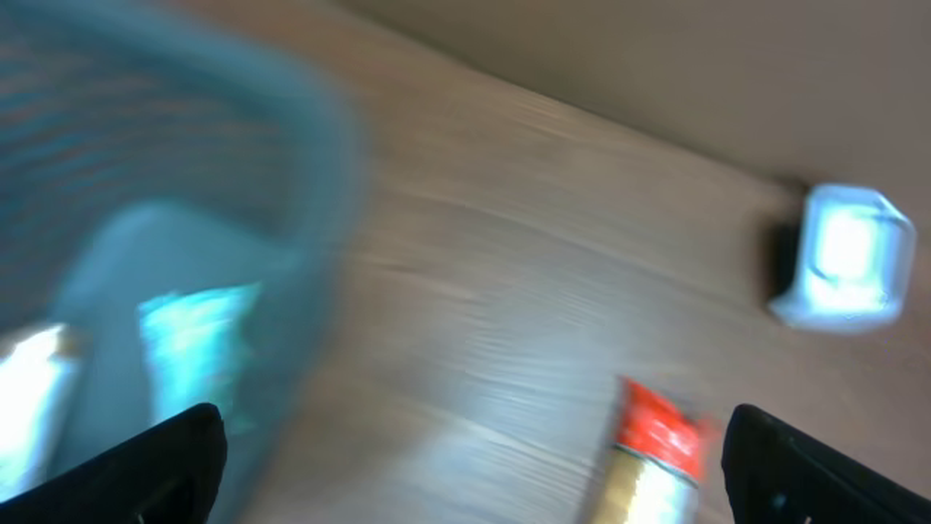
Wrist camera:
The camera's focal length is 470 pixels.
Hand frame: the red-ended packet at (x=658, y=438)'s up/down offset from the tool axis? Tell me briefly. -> About 0.264 m down.
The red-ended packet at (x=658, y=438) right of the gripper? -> Yes
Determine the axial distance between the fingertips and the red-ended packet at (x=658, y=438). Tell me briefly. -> It's 0.247 m.
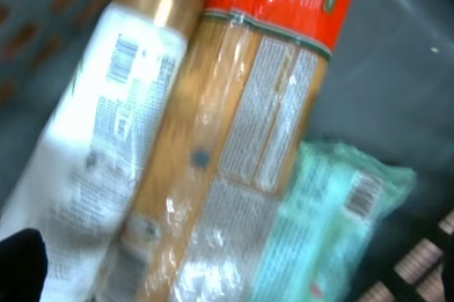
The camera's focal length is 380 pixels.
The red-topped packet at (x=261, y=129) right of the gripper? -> Yes
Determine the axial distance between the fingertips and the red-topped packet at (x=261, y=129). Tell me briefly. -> It's 0.103 m.
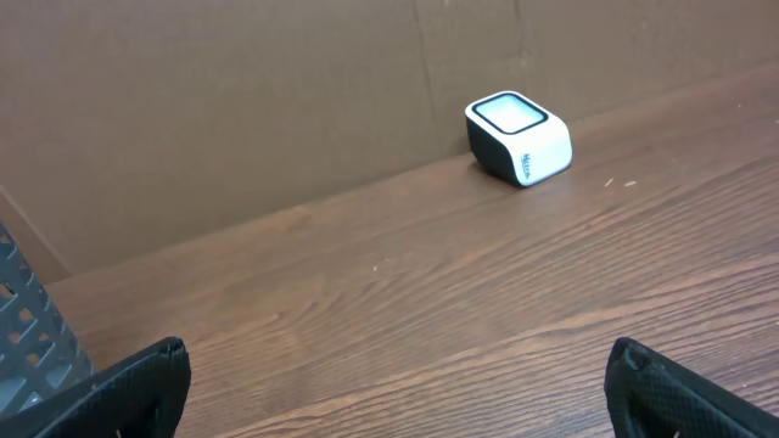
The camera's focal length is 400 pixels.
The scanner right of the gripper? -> Yes
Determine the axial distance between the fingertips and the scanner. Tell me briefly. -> It's 0.396 m.
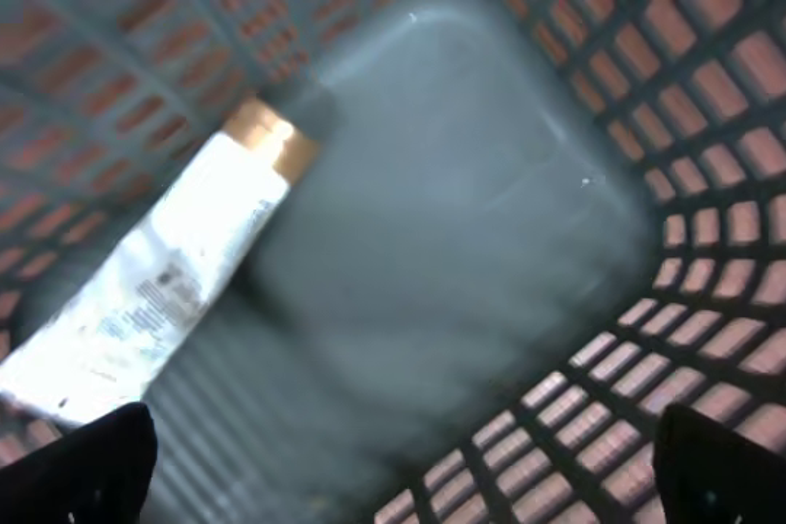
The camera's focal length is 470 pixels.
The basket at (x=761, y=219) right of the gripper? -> Yes
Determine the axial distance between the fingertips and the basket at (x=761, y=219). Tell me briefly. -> It's 0.128 m.
